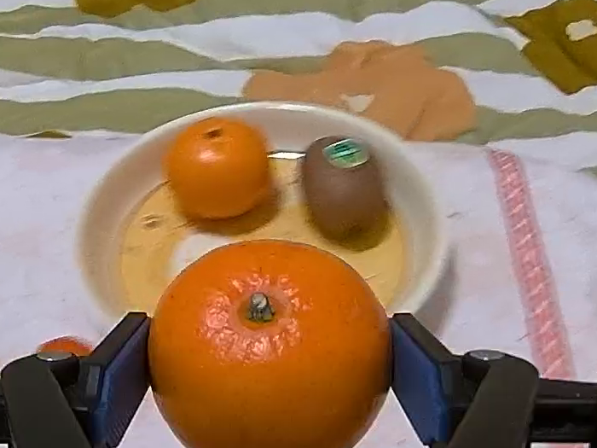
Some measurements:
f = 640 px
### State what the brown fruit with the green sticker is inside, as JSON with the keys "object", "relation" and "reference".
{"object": "brown fruit with green sticker", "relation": "in", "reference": "bowl"}

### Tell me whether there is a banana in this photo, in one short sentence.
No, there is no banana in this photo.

### What's the actual width across the kiwi at (344, 186)? In inches, please. Digits only.
1.8

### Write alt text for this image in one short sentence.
A gripper holds an orange fruit in front of a bowl containing another orange fruit and a kiwi.

